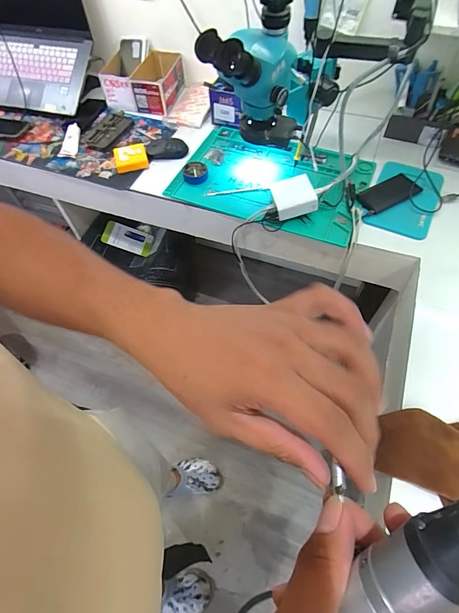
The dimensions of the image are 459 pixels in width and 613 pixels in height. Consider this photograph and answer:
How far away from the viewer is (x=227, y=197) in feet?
2.630

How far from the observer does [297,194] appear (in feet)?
2.387

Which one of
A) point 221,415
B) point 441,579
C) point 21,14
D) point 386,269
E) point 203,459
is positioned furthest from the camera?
point 203,459

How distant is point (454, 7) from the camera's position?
26.19 inches

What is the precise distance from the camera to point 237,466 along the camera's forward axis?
1215 millimetres

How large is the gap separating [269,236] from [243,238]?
70 mm

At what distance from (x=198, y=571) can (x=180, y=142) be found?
124.0cm

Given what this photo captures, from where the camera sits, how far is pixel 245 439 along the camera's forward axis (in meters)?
0.200

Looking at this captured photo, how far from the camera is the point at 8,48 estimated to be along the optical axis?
93.2 cm

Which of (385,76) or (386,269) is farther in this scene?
(385,76)

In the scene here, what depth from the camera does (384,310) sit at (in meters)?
0.868

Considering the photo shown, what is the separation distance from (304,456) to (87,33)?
3.765ft

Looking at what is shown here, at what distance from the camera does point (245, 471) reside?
1.204 m

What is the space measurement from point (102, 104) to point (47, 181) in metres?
0.286

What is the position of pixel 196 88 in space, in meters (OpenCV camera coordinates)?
(-0.095, -0.637, 0.999)

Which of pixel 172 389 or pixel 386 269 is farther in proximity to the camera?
pixel 386 269

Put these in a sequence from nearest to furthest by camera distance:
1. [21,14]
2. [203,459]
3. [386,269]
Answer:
[386,269] → [21,14] → [203,459]

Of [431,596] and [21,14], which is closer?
[431,596]

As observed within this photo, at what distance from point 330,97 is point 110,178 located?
52.6 centimetres

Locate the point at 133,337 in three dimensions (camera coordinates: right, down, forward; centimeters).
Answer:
(-6.4, 2.1, 22.7)

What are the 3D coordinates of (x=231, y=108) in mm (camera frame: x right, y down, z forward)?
(5, -499, 861)

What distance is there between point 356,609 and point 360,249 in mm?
653

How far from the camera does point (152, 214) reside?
0.889 meters
